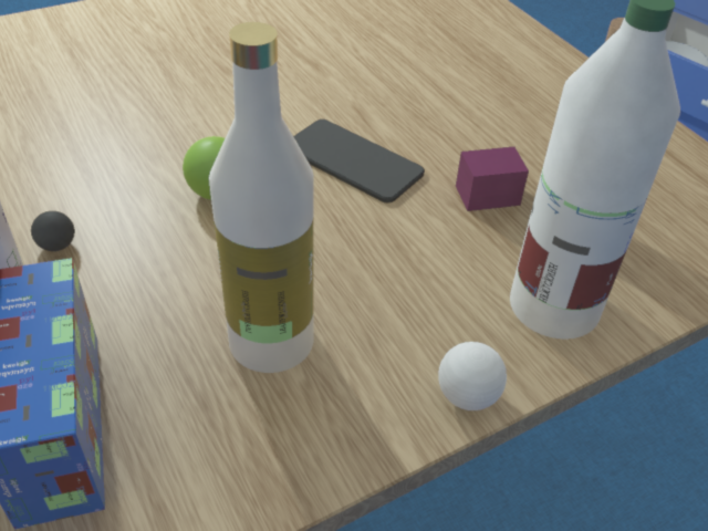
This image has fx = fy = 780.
* **the ball near (52, 230) distance from lens:** 75.0 centimetres.
* **far object the phone near (357, 160) vs the bottle near (597, 175):** The phone.
* **range offset the point at (51, 196) behind the point at (591, 233):** 20.9 centimetres.
* **depth order the point at (538, 260) vs the point at (50, 441) - farther:** The point at (538, 260).
* **depth reading for the point at (535, 272):** 68.5 centimetres.
